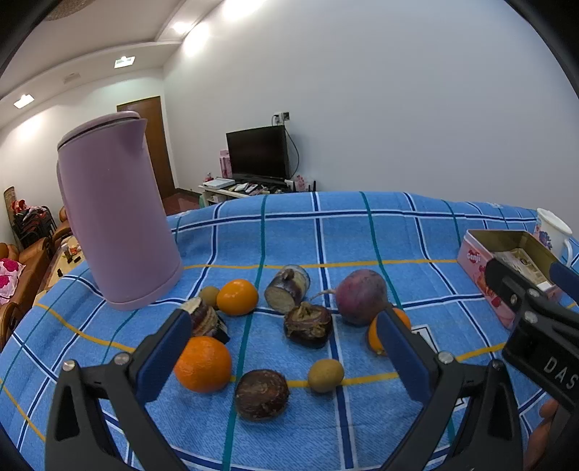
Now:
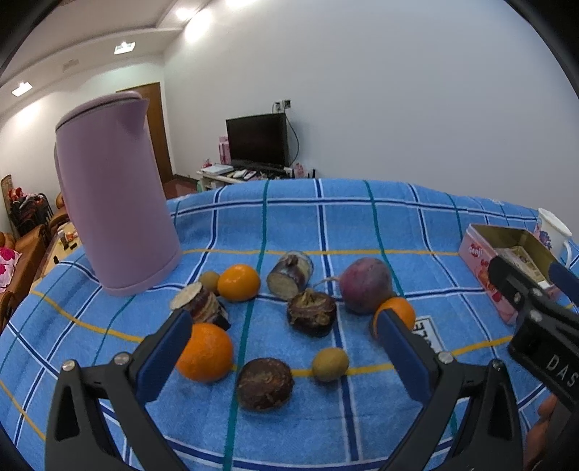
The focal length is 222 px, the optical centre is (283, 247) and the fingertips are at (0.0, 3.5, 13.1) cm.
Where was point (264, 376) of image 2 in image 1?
[260, 387]
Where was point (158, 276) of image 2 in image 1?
[160, 291]
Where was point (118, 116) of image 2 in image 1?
[118, 135]
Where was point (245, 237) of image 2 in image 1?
[245, 252]
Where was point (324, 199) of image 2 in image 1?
[321, 212]
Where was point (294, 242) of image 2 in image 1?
[292, 255]
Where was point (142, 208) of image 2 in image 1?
[144, 225]
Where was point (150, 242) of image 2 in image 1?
[152, 258]
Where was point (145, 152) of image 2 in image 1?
[145, 169]
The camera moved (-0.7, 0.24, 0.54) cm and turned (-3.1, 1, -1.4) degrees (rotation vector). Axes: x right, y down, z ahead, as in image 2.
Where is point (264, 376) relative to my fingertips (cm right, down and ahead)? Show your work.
Match in image 1: (260, 387)
Lens distortion: too large to triangulate
Depth by eye: about 12.3 cm
Right of the camera: about -1.2 cm
Down from the camera: about 8.1 cm
From the fingertips = (right, down, depth) - fingertips = (-1.2, 8.1, 12.3) - (0.0, 3.5, 13.1) = (-1.2, 4.6, -0.8) cm
If I closed now, would that point be between the fingertips? no
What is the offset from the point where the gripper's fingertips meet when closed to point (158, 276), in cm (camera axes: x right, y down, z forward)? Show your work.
Match in image 1: (160, 291)
Lens distortion: too large to triangulate
Depth by eye: about 23.9 cm
Right of the camera: about -15.3 cm
Down from the camera: about 3.5 cm
From the fingertips = (right, down, depth) - fingertips = (-15.3, 3.5, 23.9) - (0.0, 3.5, 13.1) = (-15.3, 0.0, 10.8) cm
If I closed now, would that point be between the fingertips? no
